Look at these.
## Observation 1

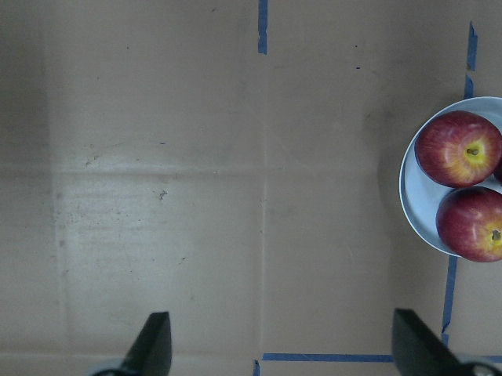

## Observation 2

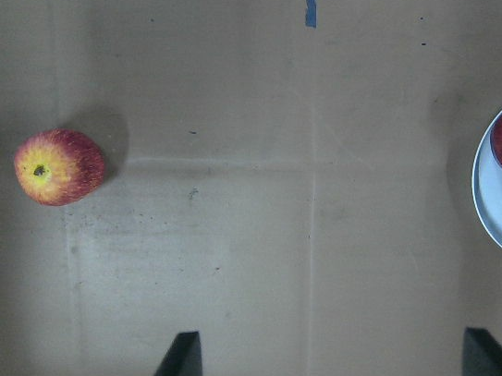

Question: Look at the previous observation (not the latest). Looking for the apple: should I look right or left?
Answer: right

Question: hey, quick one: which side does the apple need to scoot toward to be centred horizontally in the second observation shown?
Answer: right

